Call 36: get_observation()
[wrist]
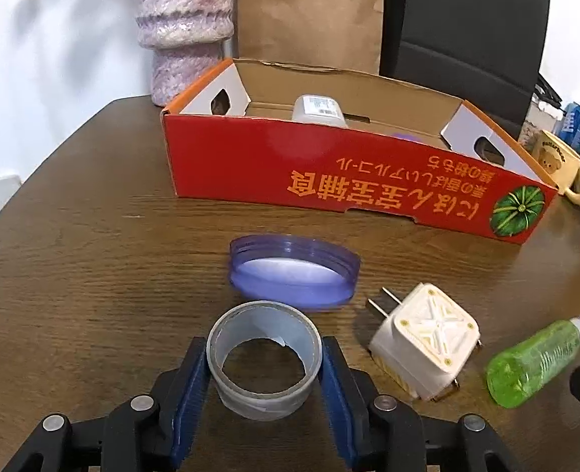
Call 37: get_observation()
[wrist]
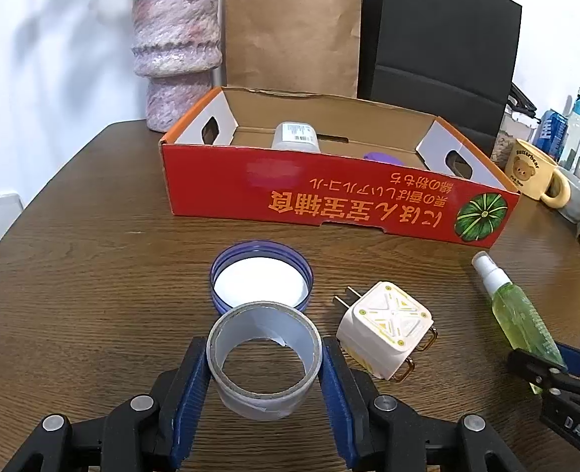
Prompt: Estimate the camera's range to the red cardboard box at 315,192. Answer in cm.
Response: 24.1

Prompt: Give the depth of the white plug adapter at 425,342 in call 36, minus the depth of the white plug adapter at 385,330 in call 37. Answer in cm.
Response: -3.1

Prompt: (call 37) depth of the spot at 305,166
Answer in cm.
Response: 22.6

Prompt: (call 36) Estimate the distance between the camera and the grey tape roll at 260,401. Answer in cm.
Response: 9.7

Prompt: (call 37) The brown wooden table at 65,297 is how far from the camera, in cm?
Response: 17.6

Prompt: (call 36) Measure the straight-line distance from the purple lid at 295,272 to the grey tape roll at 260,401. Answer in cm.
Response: 5.4

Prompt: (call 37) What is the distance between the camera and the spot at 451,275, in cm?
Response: 23.7

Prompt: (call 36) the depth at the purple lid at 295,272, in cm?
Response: 12.7

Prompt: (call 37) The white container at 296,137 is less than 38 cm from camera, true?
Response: yes

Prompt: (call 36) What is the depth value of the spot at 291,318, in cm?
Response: 11.7

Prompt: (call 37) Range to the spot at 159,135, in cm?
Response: 41.2

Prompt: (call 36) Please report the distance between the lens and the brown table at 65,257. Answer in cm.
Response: 17.1

